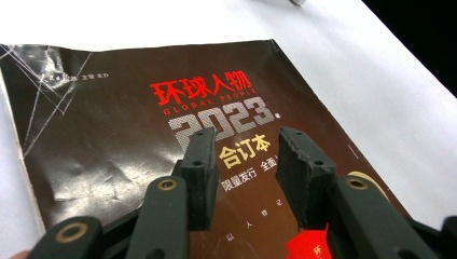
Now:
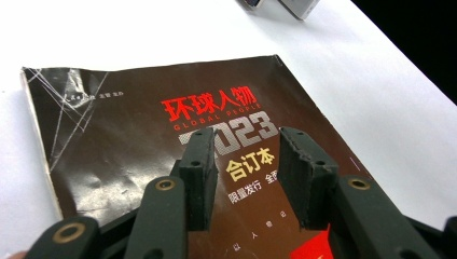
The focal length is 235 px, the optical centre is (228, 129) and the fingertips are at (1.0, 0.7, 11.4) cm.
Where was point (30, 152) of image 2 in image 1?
[3, 136]
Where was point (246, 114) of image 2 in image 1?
[240, 100]
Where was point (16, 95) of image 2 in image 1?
out of view
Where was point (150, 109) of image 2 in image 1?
[138, 92]
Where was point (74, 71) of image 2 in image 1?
[53, 50]
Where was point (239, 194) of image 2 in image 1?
[233, 182]
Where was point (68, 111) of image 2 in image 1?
[46, 92]
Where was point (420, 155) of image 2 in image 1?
[419, 144]
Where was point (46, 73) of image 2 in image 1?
[21, 51]
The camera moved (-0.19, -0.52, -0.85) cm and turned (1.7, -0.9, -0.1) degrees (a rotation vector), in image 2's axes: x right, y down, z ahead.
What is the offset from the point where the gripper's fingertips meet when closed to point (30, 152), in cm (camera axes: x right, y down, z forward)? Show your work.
Same point in image 1: (3, 136)
Lens distortion: small
Corrected for the turn = (3, 136) rotated by (-1.7, 0.9, 0.1) degrees = (10, 142)
Disparity in x = 10 - 30 = -20 px
Pixels from centre = 10 - 228 = -218 px
Depth = (focal length * move right - pixels from centre * move ahead) / disparity = (235 * (-0.19) - (-218) * (-0.85)) / (-20) = (-44.65 - 185.3) / (-20) = -229.95 / (-20) = 11.5 cm
Right of the camera = (x - centre x) * depth / focal length = (30 - 228) * 11.5 / 235 = -9.7 cm
Down from the camera = (y - centre y) * depth / focal length = (152 - 129) * 11.5 / 235 = 1.1 cm
From the fingertips = (right, down, depth) - fingertips = (-9.7, 1.1, 11.5) - (1.0, 0.7, 11.4) = (-10.7, 0.4, 0.1) cm
Would closing now pinch that exact spot? no
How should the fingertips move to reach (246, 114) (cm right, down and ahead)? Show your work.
Same point in image 1: (240, 100)
Lens distortion: small
Corrected for the turn = (240, 100) rotated by (-1.7, 0.9, 0.1) degrees = (244, 107)
Disparity in y = 107 - 114 = -7 px, too small to triangulate
Depth ≈ 18.1 cm
Right of the camera = (x - centre x) * depth / focal length = (246 - 228) * 18.1 / 235 = 1.4 cm
Down from the camera = (y - centre y) * depth / focal length = (114 - 129) * 18.1 / 235 = -1.2 cm
From the fingertips = (right, down, depth) - fingertips = (1.4, -1.2, 18.1) - (1.0, 0.7, 11.4) = (0.4, -1.9, 6.7) cm
Would closing now pinch that exact spot? no
